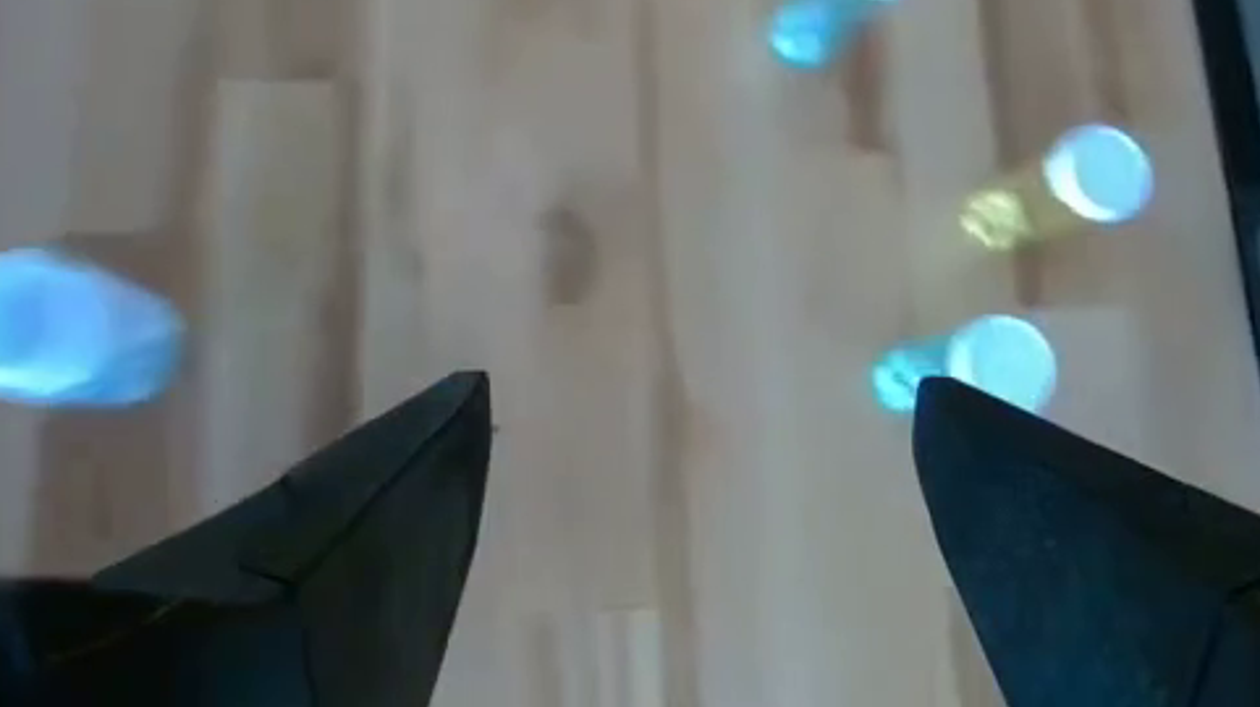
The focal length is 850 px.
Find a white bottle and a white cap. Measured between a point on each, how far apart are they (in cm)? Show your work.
White bottle: at (45, 331), depth ≈ 18.8 cm
White cap: at (1098, 171), depth ≈ 24.2 cm
Difference across the image ≈ 26.8 cm
Depth difference = 24.2 - 18.8 = 5.4 cm
Straight-line distance = sqrt(difference across the image^2 + depth difference^2) = sqrt(26.8^2 + 5.4^2) = 27.3 cm
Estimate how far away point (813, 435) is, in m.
0.28
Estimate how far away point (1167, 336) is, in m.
0.31
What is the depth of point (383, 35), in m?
0.28
